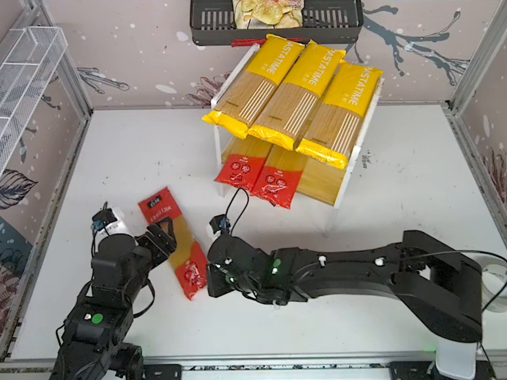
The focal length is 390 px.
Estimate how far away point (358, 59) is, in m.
1.16
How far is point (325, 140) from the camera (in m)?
0.69
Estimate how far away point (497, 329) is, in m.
0.82
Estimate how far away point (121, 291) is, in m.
0.60
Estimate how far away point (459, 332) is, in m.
0.47
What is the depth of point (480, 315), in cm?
47.5
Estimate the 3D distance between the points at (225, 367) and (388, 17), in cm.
93.1
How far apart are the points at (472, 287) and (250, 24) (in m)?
0.67
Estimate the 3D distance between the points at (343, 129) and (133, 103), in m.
0.79
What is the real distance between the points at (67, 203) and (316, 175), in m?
0.66
